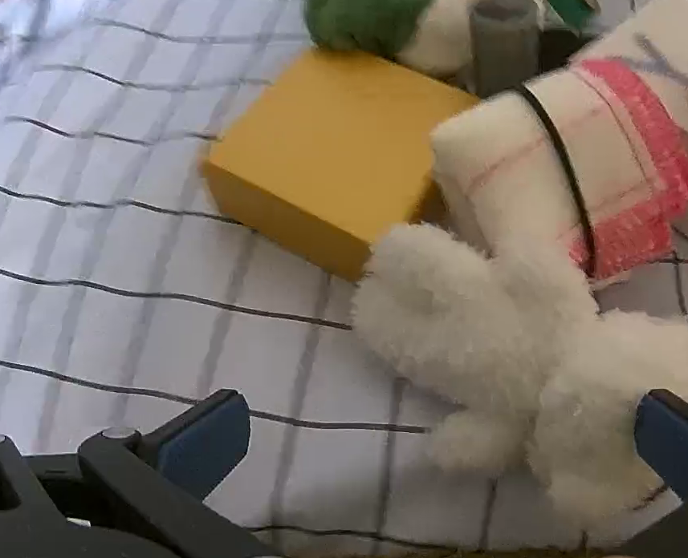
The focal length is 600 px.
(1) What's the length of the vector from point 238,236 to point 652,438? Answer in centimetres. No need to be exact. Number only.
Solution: 18
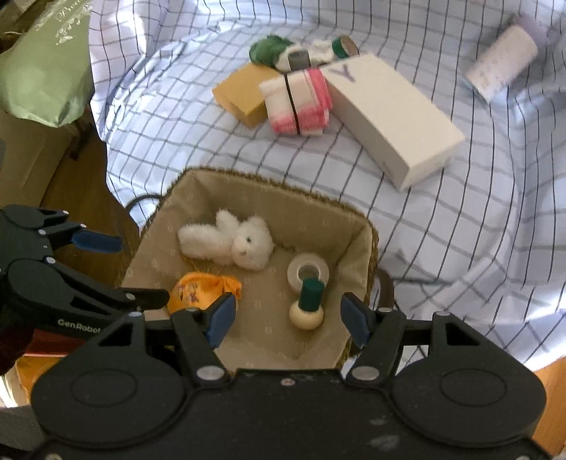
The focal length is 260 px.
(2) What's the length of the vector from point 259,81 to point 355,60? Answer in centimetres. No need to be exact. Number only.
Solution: 13
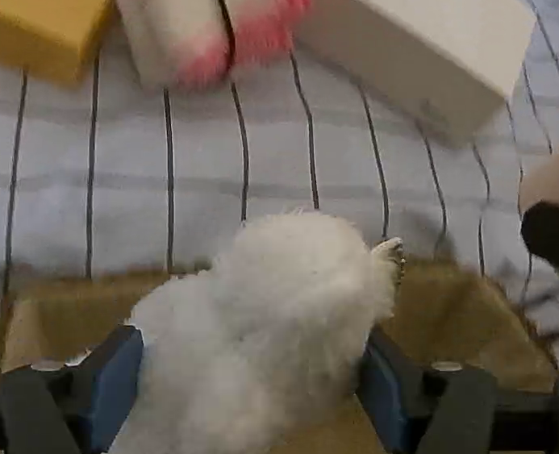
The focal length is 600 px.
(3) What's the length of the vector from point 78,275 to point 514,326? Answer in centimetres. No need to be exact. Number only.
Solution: 20
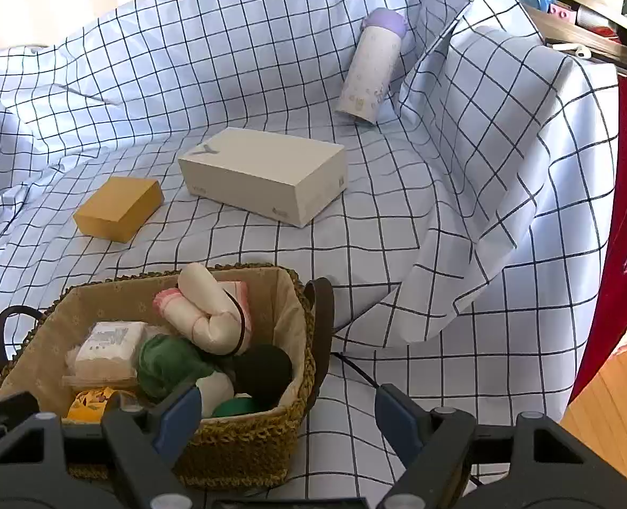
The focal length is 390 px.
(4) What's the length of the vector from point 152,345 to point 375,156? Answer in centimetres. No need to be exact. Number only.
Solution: 35
